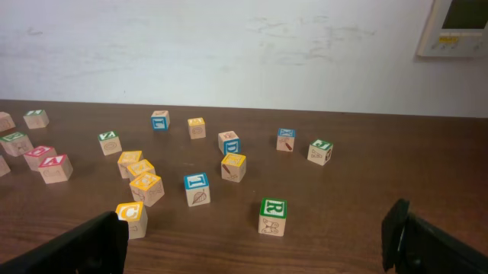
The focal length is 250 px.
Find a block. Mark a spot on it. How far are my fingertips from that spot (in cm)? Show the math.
Where the fingertips would meet: pixel (241, 227), depth ~ 9.5 cm
Block: pixel (273, 205), depth ~ 29.5 cm
Forward = object depth - fingertip depth = 29.5 - 9.5 = 20.0 cm
Right of the fingertips ~ 3.8 cm
Down from the fingertips ~ 4.8 cm
Straight-line distance = sqrt(forward**2 + right**2 + down**2) = sqrt(20.0**2 + 3.8**2 + 4.8**2) = 20.9 cm
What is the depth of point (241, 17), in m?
0.534
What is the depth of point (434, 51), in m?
0.538
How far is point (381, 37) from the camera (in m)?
0.539
